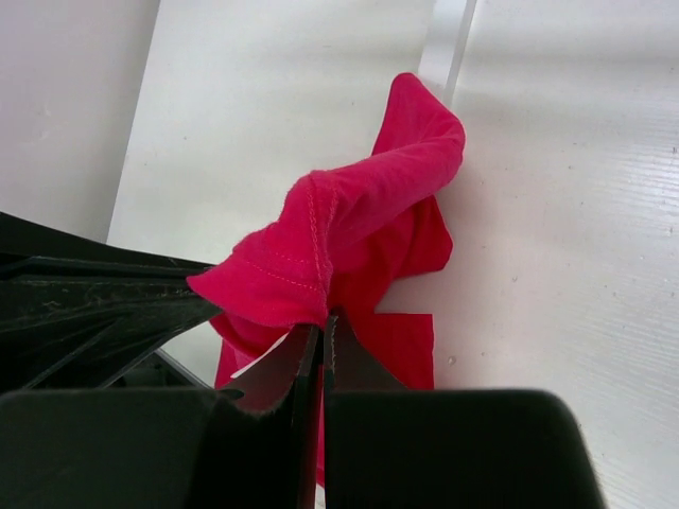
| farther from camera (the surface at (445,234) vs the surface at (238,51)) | surface at (238,51) |
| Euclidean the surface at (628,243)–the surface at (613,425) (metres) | 0.123 |
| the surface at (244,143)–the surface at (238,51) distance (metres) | 0.130 |
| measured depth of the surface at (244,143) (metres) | 0.515 |
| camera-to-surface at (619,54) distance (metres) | 0.292 |
